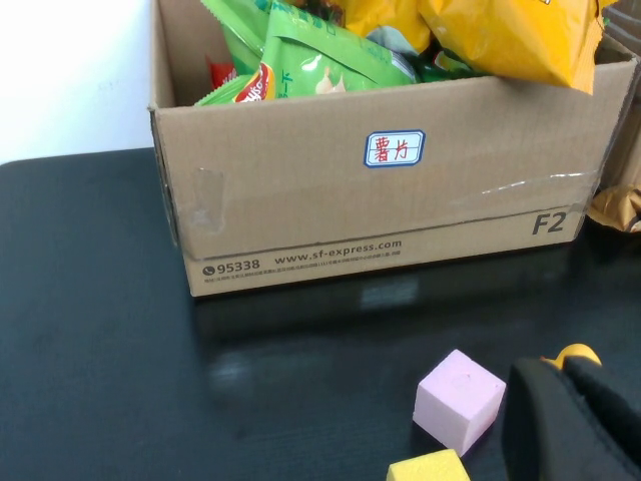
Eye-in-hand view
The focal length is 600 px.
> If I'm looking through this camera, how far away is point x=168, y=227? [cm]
It's about 52 cm away.
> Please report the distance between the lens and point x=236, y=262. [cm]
It's 43 cm away.
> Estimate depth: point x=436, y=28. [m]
I'd say 0.39 m.
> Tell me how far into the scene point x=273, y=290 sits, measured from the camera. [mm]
It's 459 mm away.
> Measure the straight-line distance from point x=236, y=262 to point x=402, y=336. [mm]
Roughly 128 mm.
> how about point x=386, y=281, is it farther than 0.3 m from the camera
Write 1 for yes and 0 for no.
1
